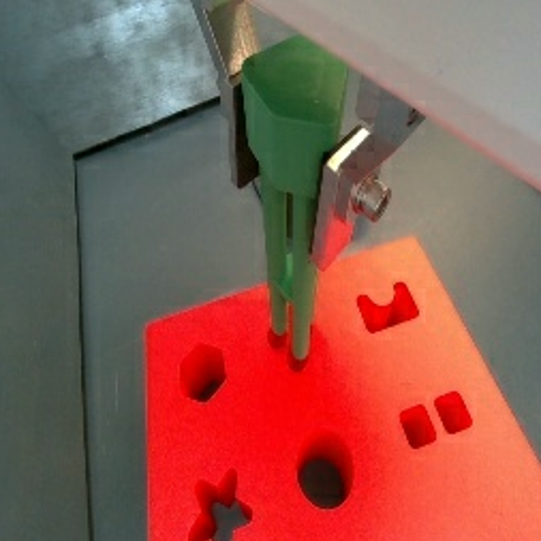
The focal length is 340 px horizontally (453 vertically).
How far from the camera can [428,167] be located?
0.399 meters

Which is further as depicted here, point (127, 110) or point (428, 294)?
point (127, 110)

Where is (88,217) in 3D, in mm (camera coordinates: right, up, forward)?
(-218, 48, 396)

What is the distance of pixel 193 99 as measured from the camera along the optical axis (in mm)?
477

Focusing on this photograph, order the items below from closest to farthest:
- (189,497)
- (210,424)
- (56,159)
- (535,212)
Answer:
(189,497)
(210,424)
(535,212)
(56,159)

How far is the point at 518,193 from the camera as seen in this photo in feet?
1.214

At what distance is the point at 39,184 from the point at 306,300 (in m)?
0.353

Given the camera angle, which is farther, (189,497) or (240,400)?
(240,400)

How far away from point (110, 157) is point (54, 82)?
3.85 inches

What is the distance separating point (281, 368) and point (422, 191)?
25.0cm

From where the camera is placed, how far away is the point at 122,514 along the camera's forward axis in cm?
24.2

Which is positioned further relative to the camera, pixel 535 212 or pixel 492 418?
pixel 535 212

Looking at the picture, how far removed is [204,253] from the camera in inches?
14.08

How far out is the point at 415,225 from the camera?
358mm

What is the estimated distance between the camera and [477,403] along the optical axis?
21.6 cm

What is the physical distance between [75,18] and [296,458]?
0.489 meters

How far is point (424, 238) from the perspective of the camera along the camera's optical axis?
34.9 centimetres

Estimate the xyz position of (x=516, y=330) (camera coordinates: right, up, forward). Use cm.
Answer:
(21.5, -3.9, 29.3)

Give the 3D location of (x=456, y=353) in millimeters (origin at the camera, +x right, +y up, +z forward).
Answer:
(129, -44, 233)

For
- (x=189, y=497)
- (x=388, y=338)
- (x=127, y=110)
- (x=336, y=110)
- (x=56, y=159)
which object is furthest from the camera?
(x=127, y=110)

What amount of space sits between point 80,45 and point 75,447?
38.8 centimetres

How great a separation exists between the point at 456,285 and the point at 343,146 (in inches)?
10.11

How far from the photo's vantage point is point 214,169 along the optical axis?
42.2 centimetres
